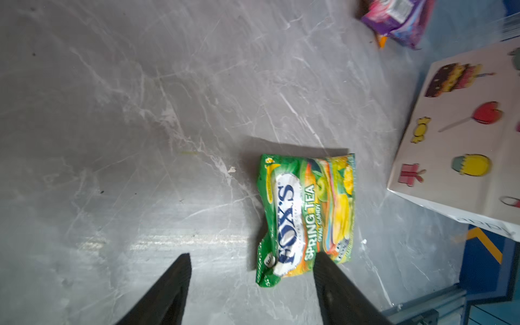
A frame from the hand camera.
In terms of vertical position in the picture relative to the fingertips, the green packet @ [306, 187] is further up.
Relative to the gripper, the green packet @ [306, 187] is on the right.
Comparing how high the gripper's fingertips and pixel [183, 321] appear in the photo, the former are higher.
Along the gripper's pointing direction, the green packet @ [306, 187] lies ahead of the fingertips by 9.1 centimetres.
